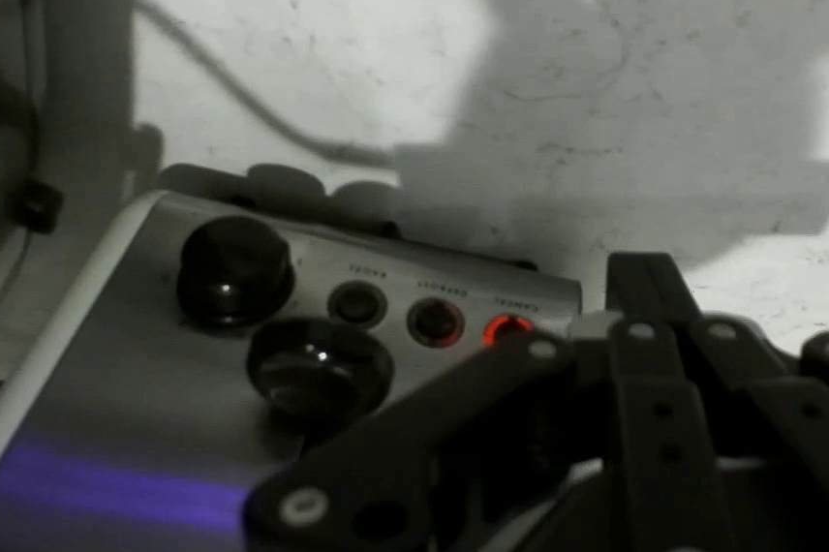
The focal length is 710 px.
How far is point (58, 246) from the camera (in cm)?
27.6
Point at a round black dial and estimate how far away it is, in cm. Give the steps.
Position in the image: (233, 265)
Opposite edges: (235, 216), (235, 329)
Apparent span = 329 - 216 = 113 px
True span ≈ 3.0 cm
Distance = focal length · true span / apparent span = 710 · 3.0 / 113 = 18.8 cm
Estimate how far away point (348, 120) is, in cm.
21.3
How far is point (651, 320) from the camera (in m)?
0.13
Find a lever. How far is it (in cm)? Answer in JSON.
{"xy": [320, 373], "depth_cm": 15.5}
